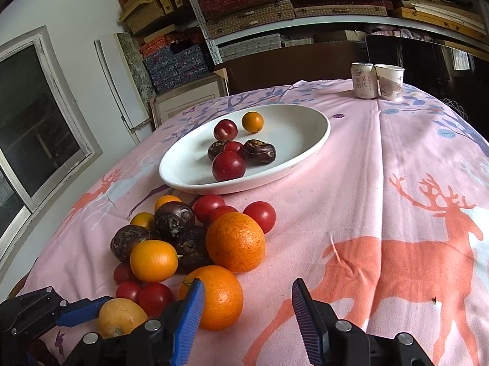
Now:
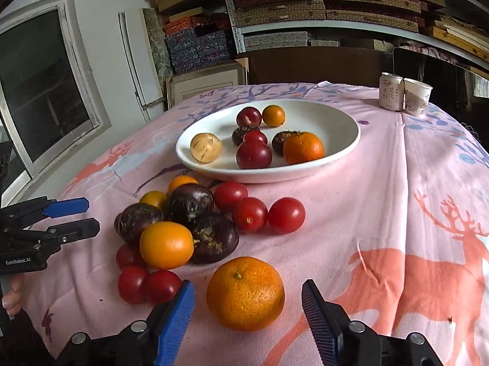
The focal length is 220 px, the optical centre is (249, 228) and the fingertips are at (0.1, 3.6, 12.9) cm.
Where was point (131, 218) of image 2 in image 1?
[122, 240]
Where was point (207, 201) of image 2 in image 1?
[187, 216]
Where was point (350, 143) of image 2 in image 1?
[319, 139]
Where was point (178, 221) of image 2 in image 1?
[163, 238]
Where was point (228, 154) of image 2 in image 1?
[206, 169]
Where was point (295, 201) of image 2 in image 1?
[264, 204]
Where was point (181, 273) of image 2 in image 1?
[169, 284]
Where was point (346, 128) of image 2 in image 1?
[316, 125]
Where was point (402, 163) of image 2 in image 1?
[376, 149]
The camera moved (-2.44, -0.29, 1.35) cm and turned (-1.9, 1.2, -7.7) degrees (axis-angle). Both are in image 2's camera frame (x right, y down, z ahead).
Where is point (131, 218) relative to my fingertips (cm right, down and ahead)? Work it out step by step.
In image 1: (122, 240)
Lens distortion: too large to triangulate
Depth ≈ 16.7 cm
Right of the camera ≈ -10.0 cm
Down from the camera ≈ -0.9 cm
Offset = (right, down, depth) − fingertips = (-10.0, -0.9, 16.7) − (0.1, 3.6, 12.9) = (-10.1, -4.5, 3.8) cm
Is that point where the fingertips would close? no
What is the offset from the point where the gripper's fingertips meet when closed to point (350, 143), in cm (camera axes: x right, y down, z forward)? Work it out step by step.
In image 1: (319, 139)
Lens distortion: too large to triangulate
Depth ≈ 21.9 cm
Right of the camera ≈ 11.6 cm
Down from the camera ≈ -9.8 cm
Offset = (right, down, depth) − fingertips = (11.6, -9.8, 21.9) − (0.1, 3.6, 12.9) = (11.5, -13.4, 9.0) cm
Is that point where the fingertips would close? no
